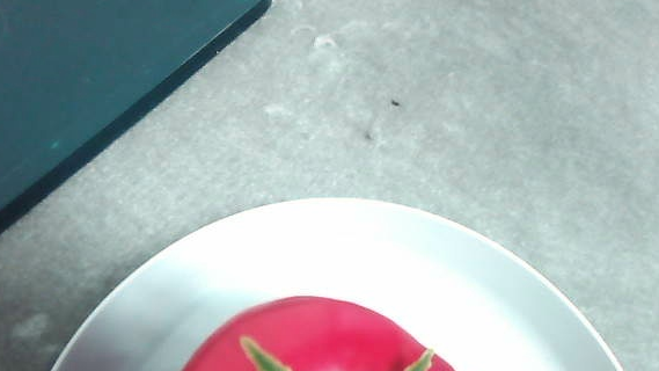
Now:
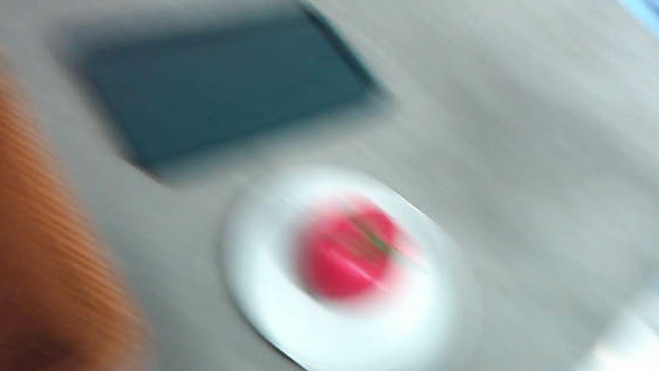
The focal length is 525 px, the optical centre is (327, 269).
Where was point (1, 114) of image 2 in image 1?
out of view
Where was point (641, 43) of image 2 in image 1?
out of view
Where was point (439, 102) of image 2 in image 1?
out of view
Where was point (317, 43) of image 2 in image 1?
out of view
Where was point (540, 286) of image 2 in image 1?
out of view
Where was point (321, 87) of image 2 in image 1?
[149, 8]
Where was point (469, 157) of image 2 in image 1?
[496, 37]
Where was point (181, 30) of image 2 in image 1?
out of view
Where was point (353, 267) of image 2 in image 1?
out of view
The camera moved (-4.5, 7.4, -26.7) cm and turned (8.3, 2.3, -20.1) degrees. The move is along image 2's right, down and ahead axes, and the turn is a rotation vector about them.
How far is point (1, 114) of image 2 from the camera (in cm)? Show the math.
Same point in image 1: out of view, so can't triangulate
Estimated depth ≈ 32.2 cm
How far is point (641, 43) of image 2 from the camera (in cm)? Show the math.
Same point in image 1: out of view, so can't triangulate
Estimated depth ≈ 82.8 cm
